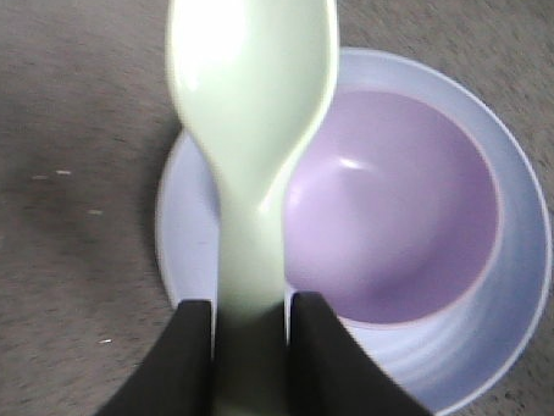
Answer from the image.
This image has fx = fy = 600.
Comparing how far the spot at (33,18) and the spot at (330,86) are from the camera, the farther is the spot at (33,18).
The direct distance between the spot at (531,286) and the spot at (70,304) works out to 25.4 centimetres.
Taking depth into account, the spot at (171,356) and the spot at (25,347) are 26.9 centimetres apart.
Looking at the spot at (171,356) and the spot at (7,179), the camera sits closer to the spot at (171,356).
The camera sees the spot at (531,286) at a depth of 33.8 centimetres.
